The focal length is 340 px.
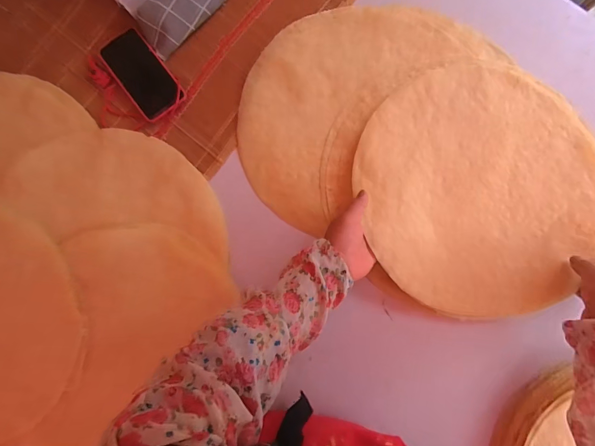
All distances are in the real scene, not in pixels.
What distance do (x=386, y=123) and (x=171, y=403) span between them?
43.3cm

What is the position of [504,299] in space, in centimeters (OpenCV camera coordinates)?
(30.1, 11.1, 49.1)

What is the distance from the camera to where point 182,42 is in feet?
1.85

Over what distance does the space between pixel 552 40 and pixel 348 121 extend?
0.36 meters

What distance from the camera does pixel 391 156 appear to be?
0.50 metres

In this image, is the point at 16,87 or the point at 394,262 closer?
the point at 394,262

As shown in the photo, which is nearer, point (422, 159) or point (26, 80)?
point (422, 159)

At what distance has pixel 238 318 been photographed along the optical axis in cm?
37.3

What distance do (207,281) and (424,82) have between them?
44.3cm

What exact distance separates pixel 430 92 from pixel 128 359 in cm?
61.6

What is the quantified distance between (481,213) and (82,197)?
1.980ft

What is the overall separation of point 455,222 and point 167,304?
450 millimetres

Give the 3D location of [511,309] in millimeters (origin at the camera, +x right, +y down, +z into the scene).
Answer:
(311, 126, 490)

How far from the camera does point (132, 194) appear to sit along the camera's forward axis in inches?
21.39

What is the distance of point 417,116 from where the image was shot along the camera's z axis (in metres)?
0.51

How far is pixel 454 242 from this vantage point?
19.60 inches

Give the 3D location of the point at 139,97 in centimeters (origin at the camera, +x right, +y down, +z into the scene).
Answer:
(-25.2, -20.1, 55.8)

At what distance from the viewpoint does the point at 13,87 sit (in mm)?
562

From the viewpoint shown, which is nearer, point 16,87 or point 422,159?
point 422,159

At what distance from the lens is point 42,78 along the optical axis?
571 mm

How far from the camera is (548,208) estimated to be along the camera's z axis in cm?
49.9
